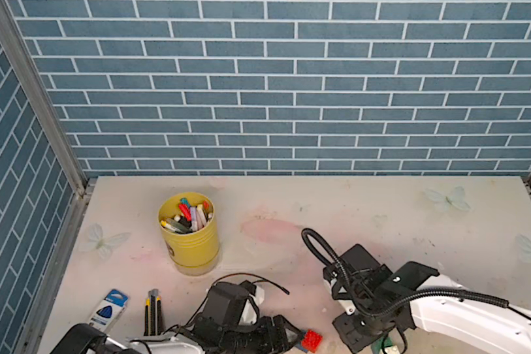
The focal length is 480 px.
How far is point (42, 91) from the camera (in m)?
1.050
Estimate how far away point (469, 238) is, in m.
1.133
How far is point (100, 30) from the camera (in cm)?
95.2
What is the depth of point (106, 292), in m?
1.017
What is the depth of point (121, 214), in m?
1.181
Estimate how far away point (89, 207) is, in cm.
118.4
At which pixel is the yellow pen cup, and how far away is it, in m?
(189, 222), 1.010 m
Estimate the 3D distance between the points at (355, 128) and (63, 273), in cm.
74.5
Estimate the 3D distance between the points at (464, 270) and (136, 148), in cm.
83.1
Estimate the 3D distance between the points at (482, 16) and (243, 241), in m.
0.681
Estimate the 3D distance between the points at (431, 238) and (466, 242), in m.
0.085
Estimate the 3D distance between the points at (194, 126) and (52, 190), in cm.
37.9
